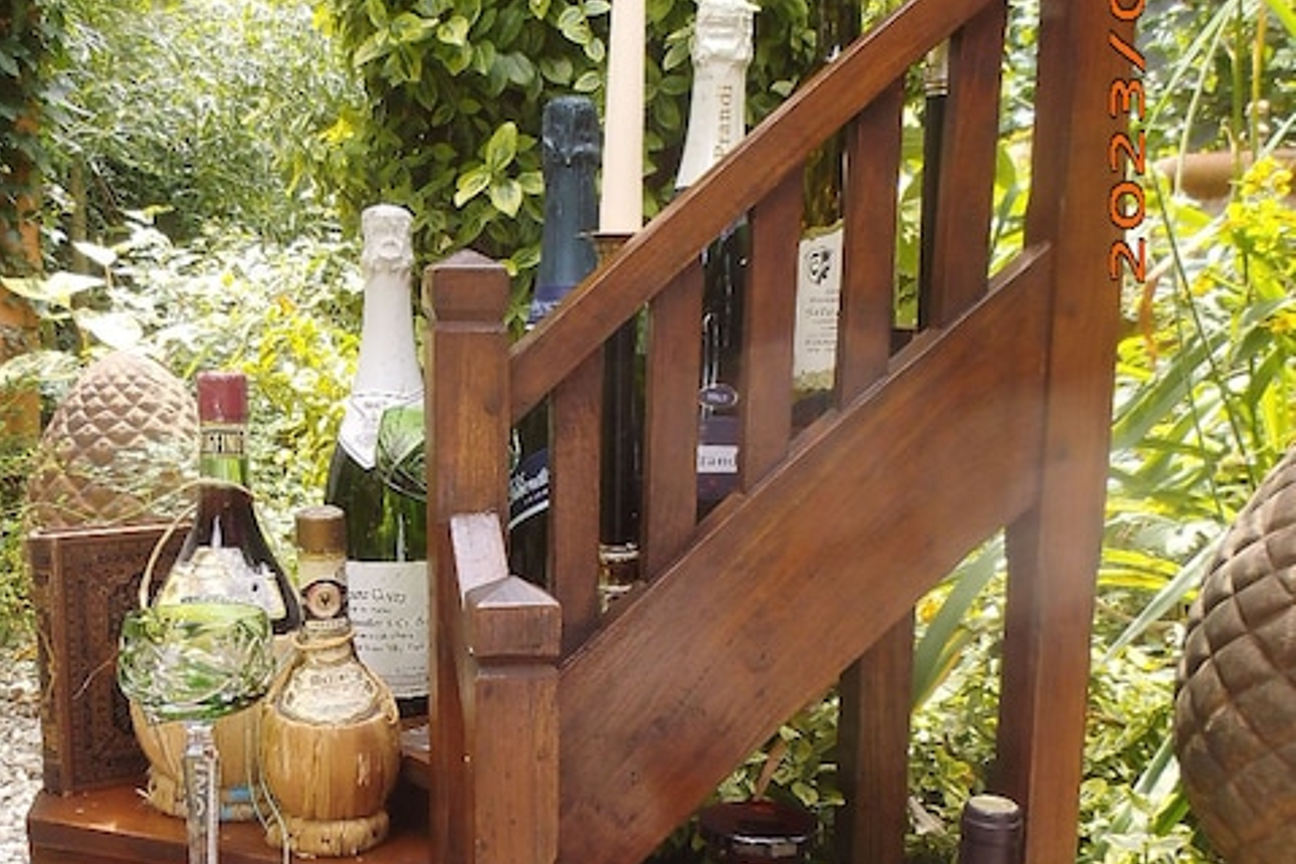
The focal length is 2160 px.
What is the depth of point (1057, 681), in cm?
135.8
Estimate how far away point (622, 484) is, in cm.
154.6
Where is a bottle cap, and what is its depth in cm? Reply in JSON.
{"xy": [989, 854], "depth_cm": 125.6}
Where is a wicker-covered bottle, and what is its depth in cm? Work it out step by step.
Pixel: (328, 714)
Endpoints: (322, 506), (330, 857)
Size in pixels = √((330 − 322)² + (857 − 506)²) = 351 px
Physical size ≈ 23.2 cm
Depth = focal length × physical size / size in pixels = 2160 × 23.2 / 351 = 142.8 cm
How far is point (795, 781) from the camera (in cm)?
161.1
